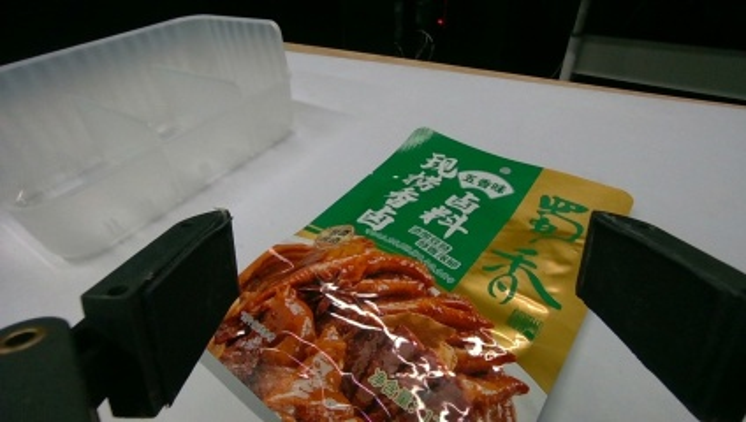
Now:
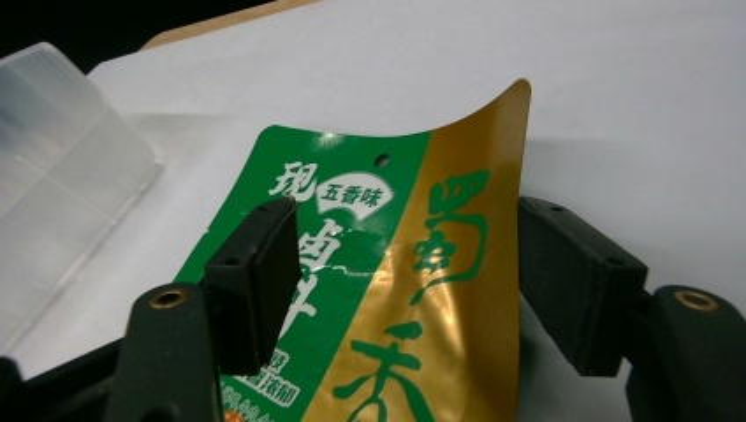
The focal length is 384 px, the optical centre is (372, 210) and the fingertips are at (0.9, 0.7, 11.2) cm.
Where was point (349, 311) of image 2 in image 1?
[489, 236]
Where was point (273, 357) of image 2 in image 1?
[442, 246]
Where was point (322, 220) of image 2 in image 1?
[464, 192]
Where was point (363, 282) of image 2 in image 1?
[497, 226]
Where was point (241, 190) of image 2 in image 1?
[398, 158]
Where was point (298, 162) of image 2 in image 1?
[443, 155]
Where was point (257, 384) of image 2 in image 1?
[434, 254]
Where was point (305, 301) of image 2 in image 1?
[460, 225]
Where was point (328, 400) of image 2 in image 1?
[479, 270]
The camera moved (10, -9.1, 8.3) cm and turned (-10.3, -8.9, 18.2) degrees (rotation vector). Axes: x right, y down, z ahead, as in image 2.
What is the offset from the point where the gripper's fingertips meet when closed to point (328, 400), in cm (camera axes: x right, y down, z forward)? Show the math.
Same point in image 1: (479, 270)
Lens distortion: small
With the camera's turn undone = (479, 270) rotated by (10.3, 8.9, -18.2) degrees = (549, 155)
Disparity in y = 155 - 400 = -245 px
Pixels from centre = 155 - 210 = -55 px
Depth = (focal length * move down - pixels from centre * move ahead) / disparity = (384 * (-9.1) - (-55) * 8.3) / (-245) = (-3494.4 - (-456.5)) / (-245) = -3037.9 / (-245) = 12.4 cm
Right of the camera = (x - centre x) * depth / focal length = (328 - 372) * 12.4 / 384 = -1.4 cm
Down from the camera = (y - centre y) * depth / focal length = (400 - 210) * 12.4 / 384 = 6.1 cm
From the fingertips = (right, down, depth) - fingertips = (-1.4, 6.1, 12.4) - (0.9, 0.7, 11.2) = (-2.3, 5.4, 1.2) cm
Between the fingers? no
